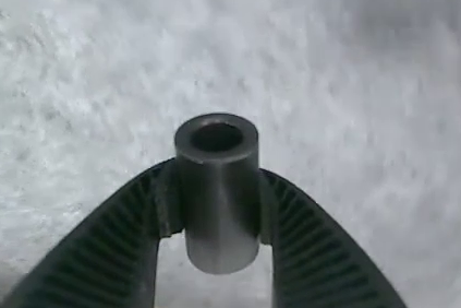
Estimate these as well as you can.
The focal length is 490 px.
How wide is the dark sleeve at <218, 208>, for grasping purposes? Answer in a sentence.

The physical width of the dark sleeve at <218, 208> comes out to 1.9 centimeters.

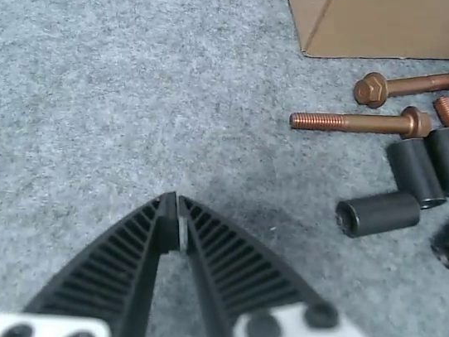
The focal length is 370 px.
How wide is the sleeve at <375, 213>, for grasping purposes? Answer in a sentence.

The physical width of the sleeve at <375, 213> comes out to 1.8 centimeters.

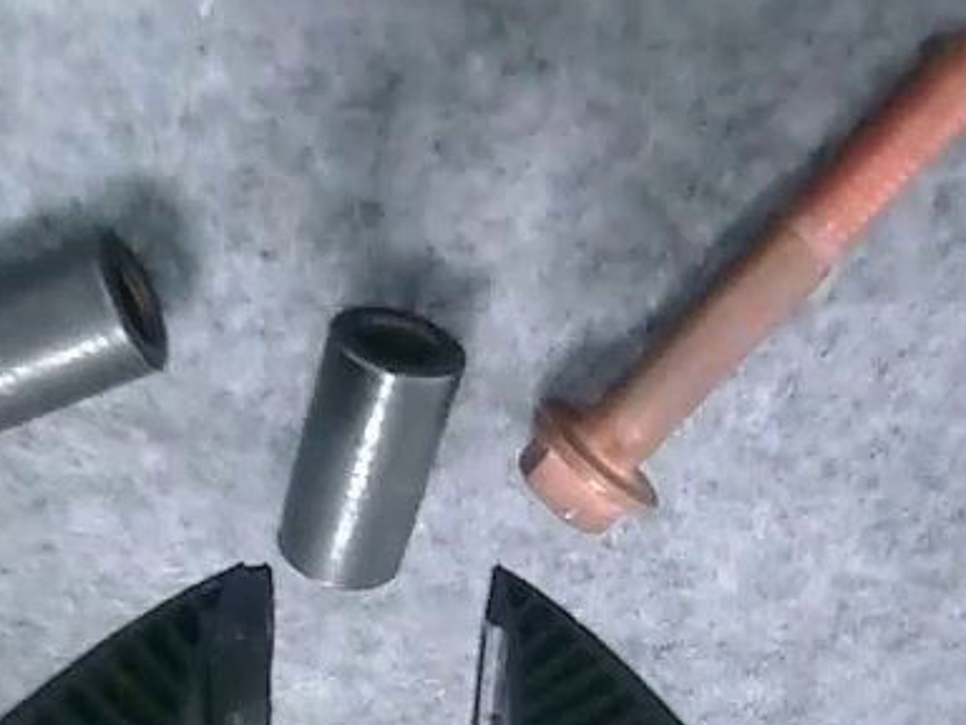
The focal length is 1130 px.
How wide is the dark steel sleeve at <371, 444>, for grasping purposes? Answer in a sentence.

The physical width of the dark steel sleeve at <371, 444> comes out to 1.7 centimeters.

